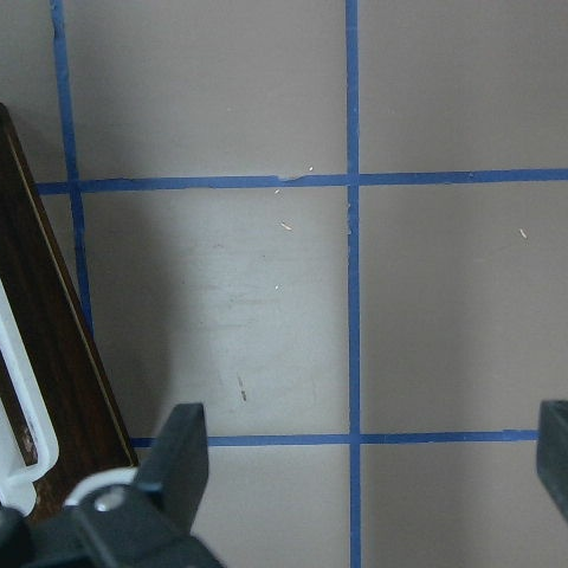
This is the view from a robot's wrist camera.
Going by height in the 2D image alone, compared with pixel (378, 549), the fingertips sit higher.
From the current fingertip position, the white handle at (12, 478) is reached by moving 20.6 centimetres left, 11.2 centimetres down and 14.7 centimetres forward.
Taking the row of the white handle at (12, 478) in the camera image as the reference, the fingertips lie above it.
